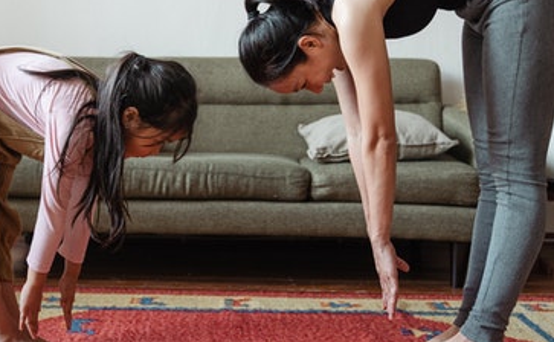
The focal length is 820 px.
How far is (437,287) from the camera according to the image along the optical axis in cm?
257

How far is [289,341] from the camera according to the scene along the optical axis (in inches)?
75.4

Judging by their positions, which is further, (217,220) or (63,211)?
(217,220)

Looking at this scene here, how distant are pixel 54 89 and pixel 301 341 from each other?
83 cm

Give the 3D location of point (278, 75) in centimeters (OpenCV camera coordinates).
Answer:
(0, -18, 153)

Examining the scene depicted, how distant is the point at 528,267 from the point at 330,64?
560 mm

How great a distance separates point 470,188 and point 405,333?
0.65m

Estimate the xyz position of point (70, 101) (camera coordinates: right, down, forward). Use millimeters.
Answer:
(-384, -129, 1492)

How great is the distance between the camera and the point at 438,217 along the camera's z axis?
2501mm

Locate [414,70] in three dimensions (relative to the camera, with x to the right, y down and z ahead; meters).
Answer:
(0.51, -0.38, 3.12)

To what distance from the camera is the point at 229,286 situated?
2.49 metres

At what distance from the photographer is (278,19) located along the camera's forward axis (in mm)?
1506

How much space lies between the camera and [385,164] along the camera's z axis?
1.49 metres

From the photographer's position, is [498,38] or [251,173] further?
[251,173]

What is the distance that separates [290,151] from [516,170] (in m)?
1.38

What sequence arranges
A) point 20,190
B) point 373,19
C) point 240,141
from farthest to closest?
point 240,141
point 20,190
point 373,19

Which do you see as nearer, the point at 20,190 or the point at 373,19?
the point at 373,19

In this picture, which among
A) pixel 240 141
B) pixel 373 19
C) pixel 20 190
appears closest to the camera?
pixel 373 19

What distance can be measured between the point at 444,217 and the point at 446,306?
0.30 m

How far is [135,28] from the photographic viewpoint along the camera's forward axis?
10.6 feet

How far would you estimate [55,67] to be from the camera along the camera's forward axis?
1.56m

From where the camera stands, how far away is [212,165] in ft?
8.08

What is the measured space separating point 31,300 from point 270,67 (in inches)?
24.6
